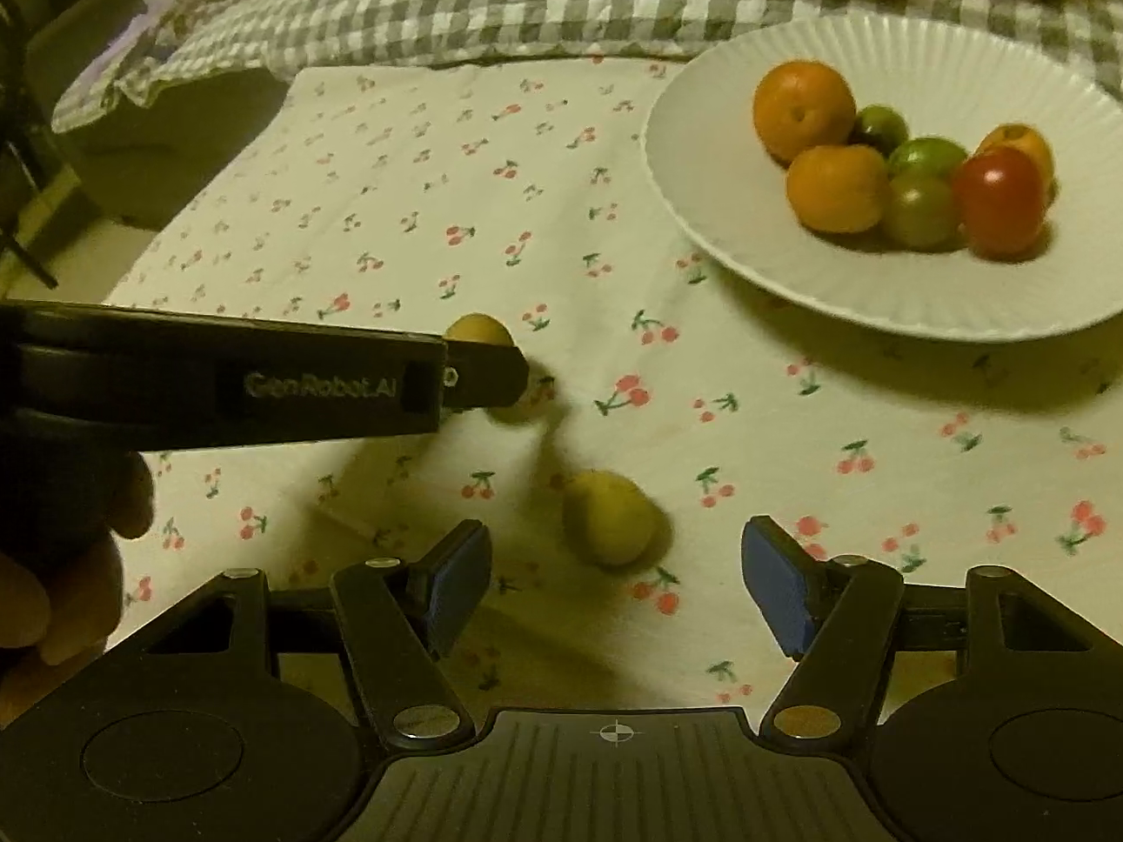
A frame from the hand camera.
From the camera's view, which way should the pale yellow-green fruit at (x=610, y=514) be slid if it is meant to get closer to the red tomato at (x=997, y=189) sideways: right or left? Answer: right
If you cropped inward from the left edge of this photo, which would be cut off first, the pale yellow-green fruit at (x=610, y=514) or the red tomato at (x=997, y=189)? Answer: the pale yellow-green fruit
